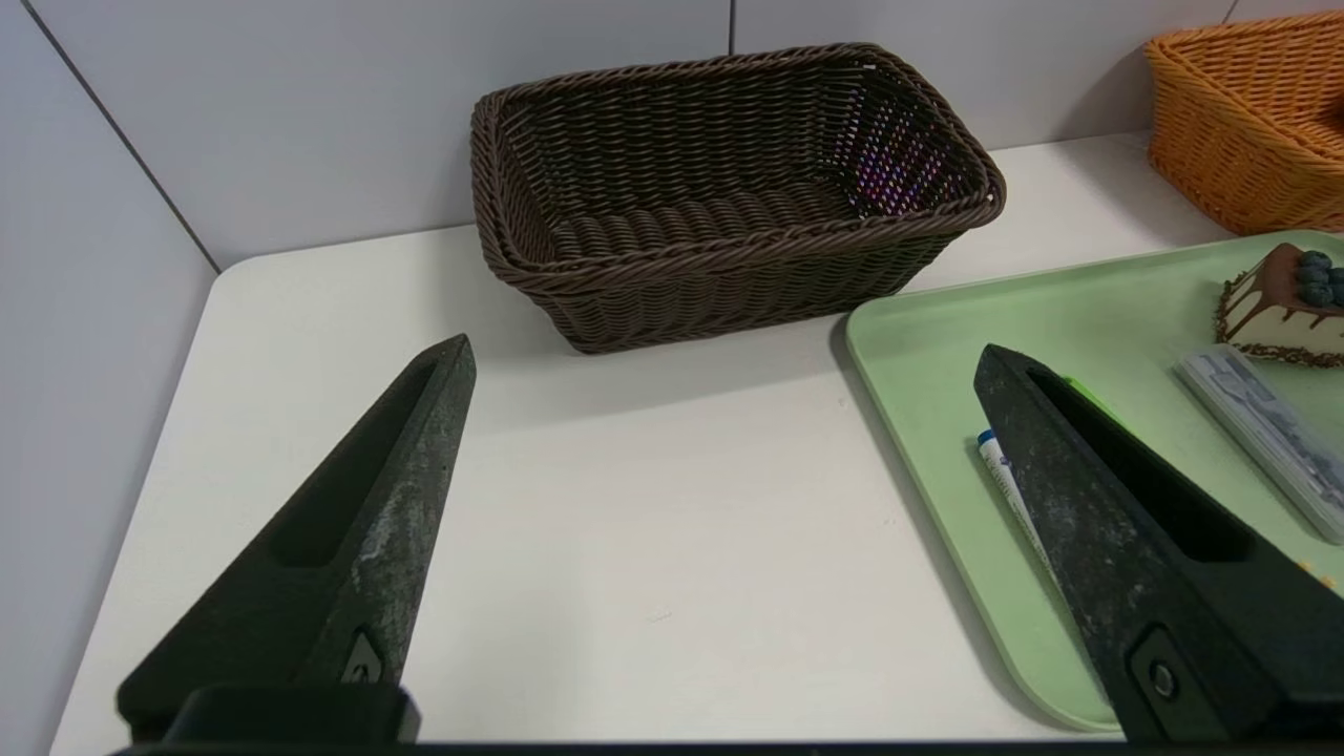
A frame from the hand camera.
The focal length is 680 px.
Question: Looking at the picture, what's the actual width of the dark brown basket in millimeters? Just the number.
Answer: 190

Question: What depth does the camera see the dark brown basket at in millimeters? Just the number.
Answer: 527

Question: Tell me the actual length of the dark brown basket. In millimeters, please. Just the number.
Answer: 299

